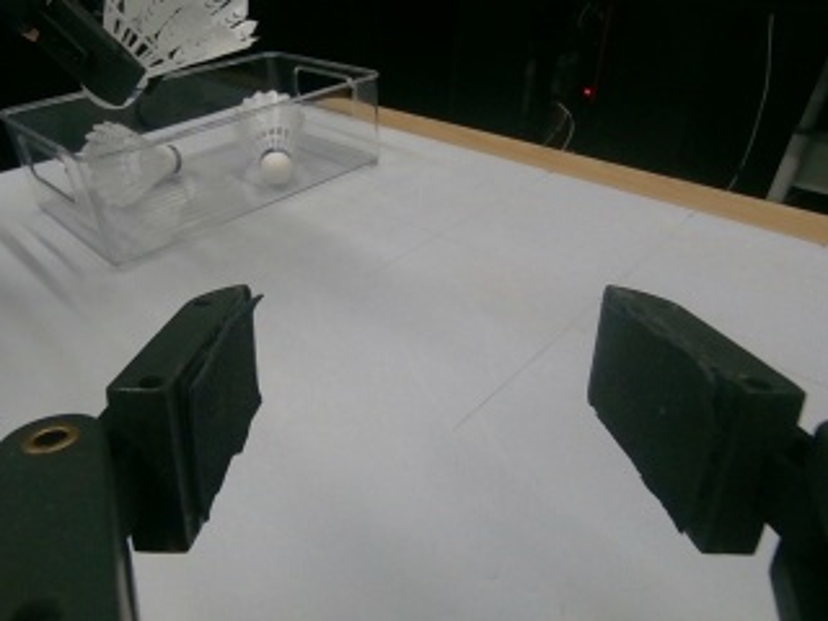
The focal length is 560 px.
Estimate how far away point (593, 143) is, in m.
1.839
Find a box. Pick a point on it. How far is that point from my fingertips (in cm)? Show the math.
Where the fingertips would meet: at (423, 343), depth ~ 11.2 cm
Box: at (148, 187), depth ~ 35.7 cm
Forward = object depth - fingertip depth = 35.7 - 11.2 = 24.5 cm
Right of the fingertips ~ -15.5 cm
Down from the fingertips ~ -8.5 cm
Total distance = sqrt(forward**2 + right**2 + down**2) = sqrt(24.5**2 + (-15.5)**2 + (-8.5)**2) = 30.2 cm
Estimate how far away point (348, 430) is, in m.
0.247
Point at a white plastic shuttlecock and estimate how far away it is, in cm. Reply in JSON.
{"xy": [272, 117], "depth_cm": 40.1}
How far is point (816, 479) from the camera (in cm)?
6.3
